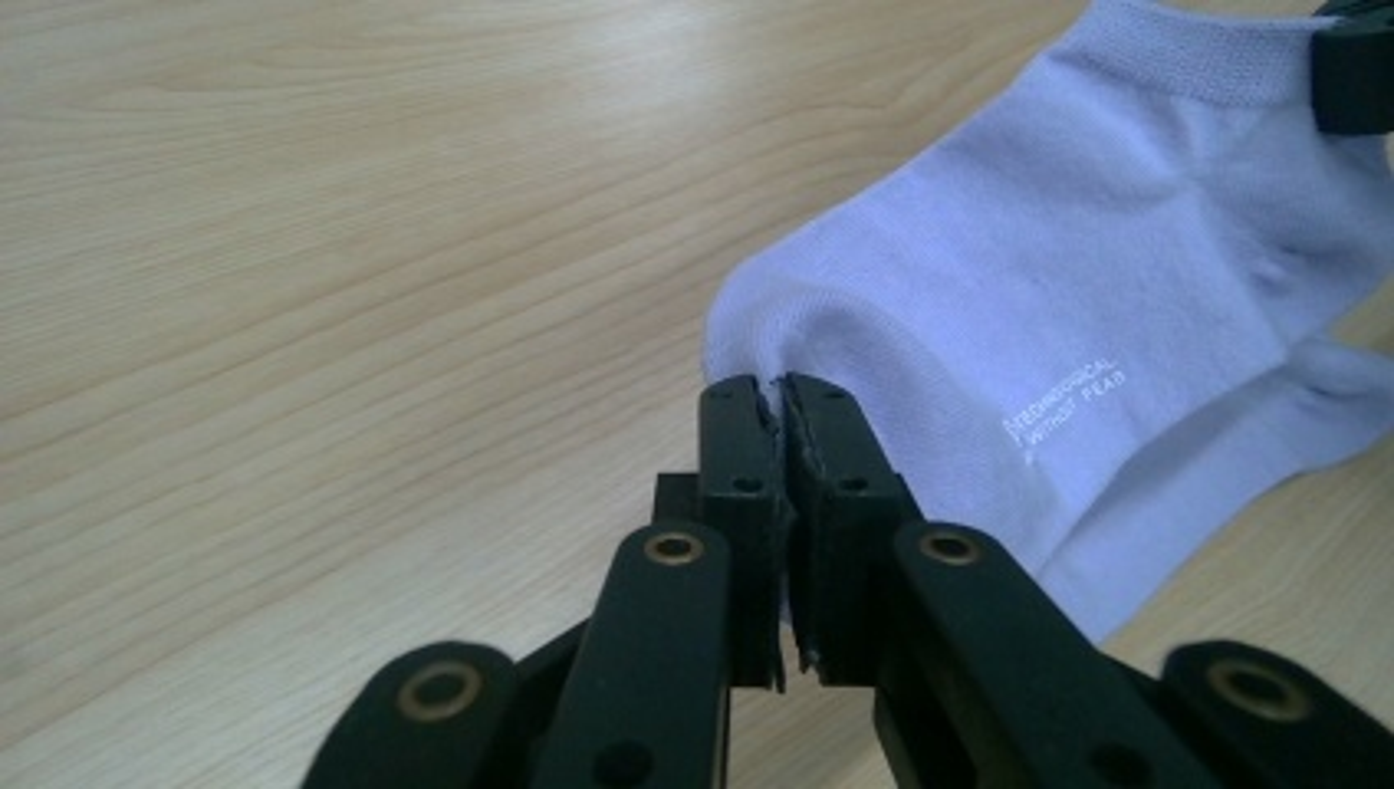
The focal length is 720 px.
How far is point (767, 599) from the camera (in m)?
0.079
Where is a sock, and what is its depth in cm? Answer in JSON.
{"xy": [1096, 258], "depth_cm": 15.0}
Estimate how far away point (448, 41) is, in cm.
25.3
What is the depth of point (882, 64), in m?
0.277
